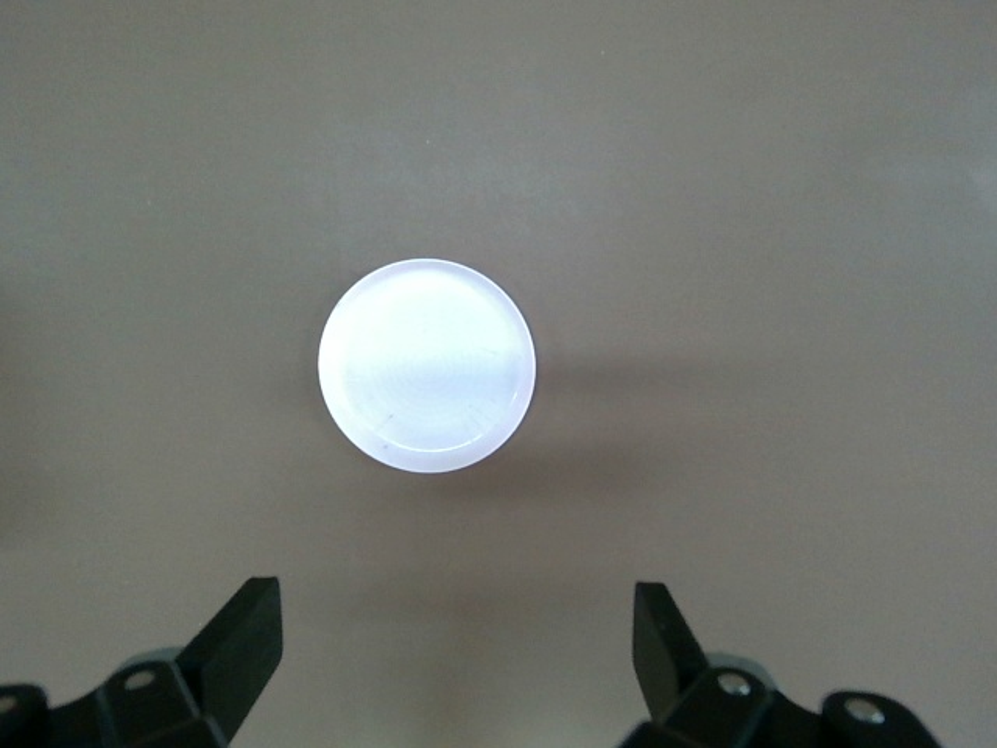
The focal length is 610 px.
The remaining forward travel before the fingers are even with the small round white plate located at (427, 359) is 37.6 centimetres.
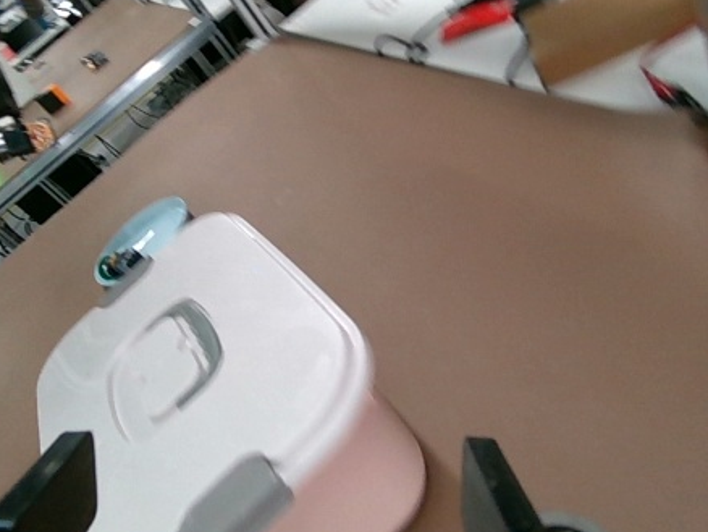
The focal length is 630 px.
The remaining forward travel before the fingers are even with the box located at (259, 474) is 16.0 centimetres.
